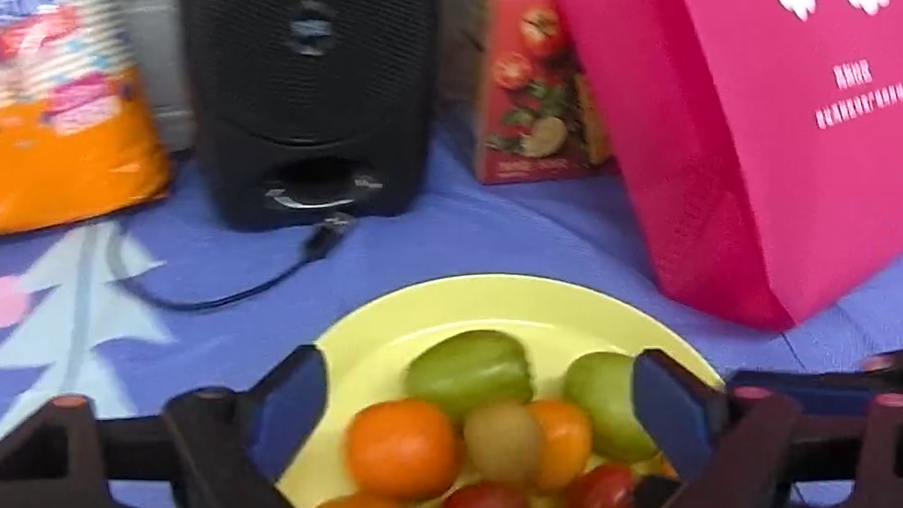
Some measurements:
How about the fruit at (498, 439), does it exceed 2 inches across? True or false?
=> False
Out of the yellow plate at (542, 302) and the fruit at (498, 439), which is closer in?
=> The fruit
